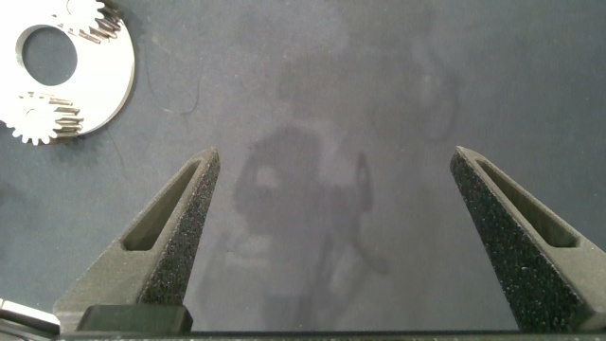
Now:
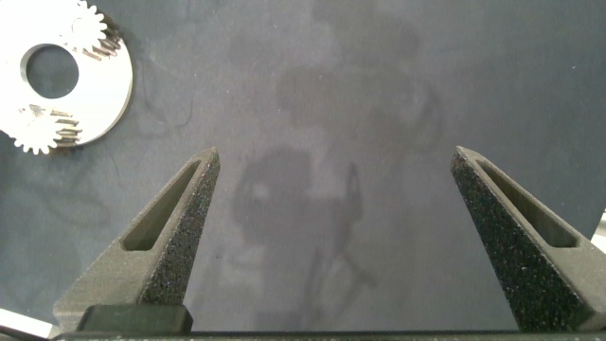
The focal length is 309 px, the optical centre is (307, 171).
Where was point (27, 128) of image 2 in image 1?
[26, 117]
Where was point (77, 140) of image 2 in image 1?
[78, 130]
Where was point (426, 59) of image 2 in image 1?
[451, 37]
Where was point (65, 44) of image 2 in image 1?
[60, 26]
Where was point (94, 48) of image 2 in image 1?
[91, 30]
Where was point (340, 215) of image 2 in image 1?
[356, 207]
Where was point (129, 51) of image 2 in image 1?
[130, 33]
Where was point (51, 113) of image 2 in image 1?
[50, 101]
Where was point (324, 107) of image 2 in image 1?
[339, 92]
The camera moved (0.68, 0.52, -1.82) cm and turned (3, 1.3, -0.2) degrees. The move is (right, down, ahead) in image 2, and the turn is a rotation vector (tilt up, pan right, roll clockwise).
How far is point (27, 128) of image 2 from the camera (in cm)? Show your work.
Same point in image 1: (26, 117)
Lens distortion: small
Corrected for the turn = (26, 117) rotated by (-3, -1.3, 0.2) degrees = (15, 132)
Parallax in x = 15 - 27 = -12 px
Pixels from centre = 15 - 307 = -292 px
Depth = (focal length · move right - pixels from centre · move ahead) / parallax = (309 · 0.68 - (-292) · (-1.82)) / (-12) = (210.12 - 531.44) / (-12) = -321.32 / (-12) = 26.8 cm
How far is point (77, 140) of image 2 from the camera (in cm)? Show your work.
Same point in image 1: (78, 130)
Lens distortion: small
Corrected for the turn = (78, 130) rotated by (-3, -1.3, 0.2) degrees = (68, 145)
Parallax in x = 68 - 77 = -9 px, too small to triangulate
Depth ≈ 28.4 cm
